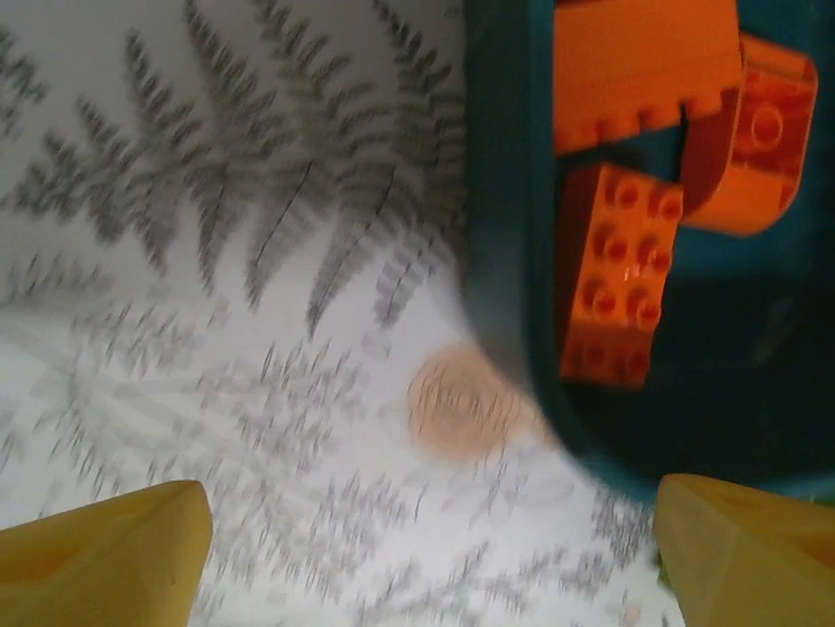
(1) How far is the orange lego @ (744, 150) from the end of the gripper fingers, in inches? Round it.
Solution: Around 6 inches, I'd say.
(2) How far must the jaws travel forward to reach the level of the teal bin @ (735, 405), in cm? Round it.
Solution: Roughly 7 centimetres.
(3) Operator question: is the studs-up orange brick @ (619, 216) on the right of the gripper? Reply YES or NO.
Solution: YES
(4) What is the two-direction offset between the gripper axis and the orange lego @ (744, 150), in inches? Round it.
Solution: Move the gripper 4 inches to the right and 2 inches up.
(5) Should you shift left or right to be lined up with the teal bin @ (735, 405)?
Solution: My answer: right.
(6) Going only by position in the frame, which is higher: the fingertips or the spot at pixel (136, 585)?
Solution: In the frame, the fingertips appear higher than the spot at pixel (136, 585).
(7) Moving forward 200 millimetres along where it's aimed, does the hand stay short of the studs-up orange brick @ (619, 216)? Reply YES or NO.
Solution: NO
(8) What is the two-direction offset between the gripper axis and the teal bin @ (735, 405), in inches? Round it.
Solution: The in-plane displacement from the gripper axis to the teal bin @ (735, 405) amounts to 4 inches to the right and 1 inch down.
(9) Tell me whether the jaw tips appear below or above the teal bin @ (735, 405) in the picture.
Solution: In the picture, the jaw tips are below the teal bin @ (735, 405).
